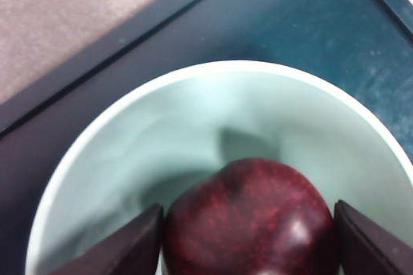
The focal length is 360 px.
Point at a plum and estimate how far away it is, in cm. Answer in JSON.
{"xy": [252, 242], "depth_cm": 9.5}
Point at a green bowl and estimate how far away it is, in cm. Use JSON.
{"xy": [109, 141], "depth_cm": 11.4}
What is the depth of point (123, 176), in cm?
13.4
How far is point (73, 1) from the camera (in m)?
0.171
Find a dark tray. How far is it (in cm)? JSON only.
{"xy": [347, 22], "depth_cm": 19.0}
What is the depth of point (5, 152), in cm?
15.1
